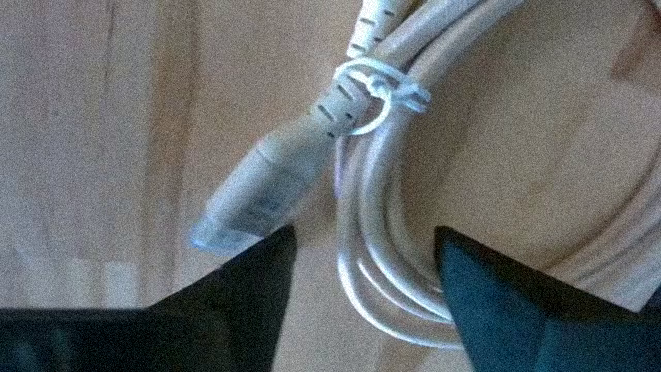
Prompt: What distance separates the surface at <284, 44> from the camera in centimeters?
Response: 8.7cm.

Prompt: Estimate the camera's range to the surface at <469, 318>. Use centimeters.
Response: 8.0cm.

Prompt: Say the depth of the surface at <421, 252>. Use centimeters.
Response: 10.2cm.

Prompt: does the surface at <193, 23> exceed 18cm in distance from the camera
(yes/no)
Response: No.

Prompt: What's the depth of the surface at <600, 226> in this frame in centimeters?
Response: 10.8cm.

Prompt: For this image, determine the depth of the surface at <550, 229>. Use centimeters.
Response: 10.8cm.

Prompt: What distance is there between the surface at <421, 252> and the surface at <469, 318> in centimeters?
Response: 2.6cm.

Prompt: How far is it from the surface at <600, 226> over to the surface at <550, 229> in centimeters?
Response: 1.7cm.

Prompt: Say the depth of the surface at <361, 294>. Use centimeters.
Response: 10.3cm.

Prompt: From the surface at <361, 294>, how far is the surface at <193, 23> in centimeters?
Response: 8.8cm.

